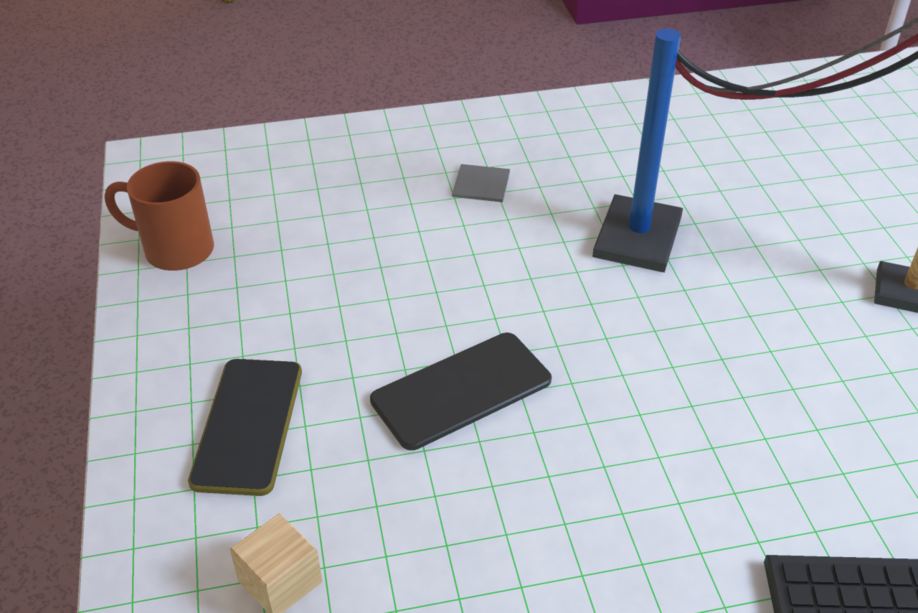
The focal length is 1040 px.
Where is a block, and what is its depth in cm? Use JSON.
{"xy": [276, 565], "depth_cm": 74.9}
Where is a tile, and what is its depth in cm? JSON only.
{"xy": [481, 183], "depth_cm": 114.6}
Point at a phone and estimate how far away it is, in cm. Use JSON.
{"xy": [459, 390], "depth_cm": 92.0}
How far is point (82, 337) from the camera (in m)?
1.837
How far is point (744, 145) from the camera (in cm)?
120.4
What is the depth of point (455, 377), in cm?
93.1
